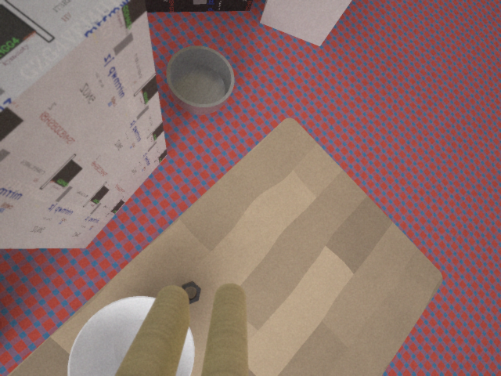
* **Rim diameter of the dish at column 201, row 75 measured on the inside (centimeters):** 5.5 cm
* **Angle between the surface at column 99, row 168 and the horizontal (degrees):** 90°
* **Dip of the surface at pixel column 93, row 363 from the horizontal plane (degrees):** 51°
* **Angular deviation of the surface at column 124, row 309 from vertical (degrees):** 38°
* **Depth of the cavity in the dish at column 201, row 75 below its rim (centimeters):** 2.1 cm
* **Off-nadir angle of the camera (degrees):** 17°
